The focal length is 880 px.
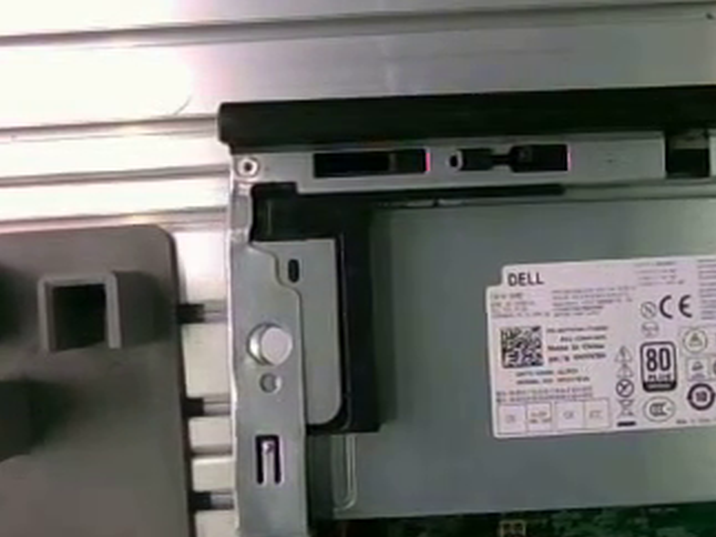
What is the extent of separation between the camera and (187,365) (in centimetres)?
37.7

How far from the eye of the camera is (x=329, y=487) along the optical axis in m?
0.22

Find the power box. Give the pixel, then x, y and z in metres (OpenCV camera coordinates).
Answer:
(612,356), at (0.063, 0.022, 0.213)

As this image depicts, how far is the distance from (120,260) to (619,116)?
0.24 meters

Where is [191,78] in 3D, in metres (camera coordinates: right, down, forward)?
(-0.070, -0.081, 0.379)

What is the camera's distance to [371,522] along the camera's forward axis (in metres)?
0.34

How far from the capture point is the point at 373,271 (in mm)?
216

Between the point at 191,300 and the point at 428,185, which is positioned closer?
the point at 428,185

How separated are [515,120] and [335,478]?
0.316 feet

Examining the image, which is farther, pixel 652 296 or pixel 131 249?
pixel 131 249

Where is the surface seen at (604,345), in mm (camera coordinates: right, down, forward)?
(61, 19, 213)

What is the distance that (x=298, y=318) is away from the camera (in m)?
0.20

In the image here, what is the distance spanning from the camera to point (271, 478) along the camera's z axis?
8.07 inches

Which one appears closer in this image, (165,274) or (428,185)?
(428,185)

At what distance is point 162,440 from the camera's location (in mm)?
373

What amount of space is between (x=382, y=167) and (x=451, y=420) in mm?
64

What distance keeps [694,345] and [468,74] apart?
194mm

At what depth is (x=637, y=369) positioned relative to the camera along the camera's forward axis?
21.3 cm
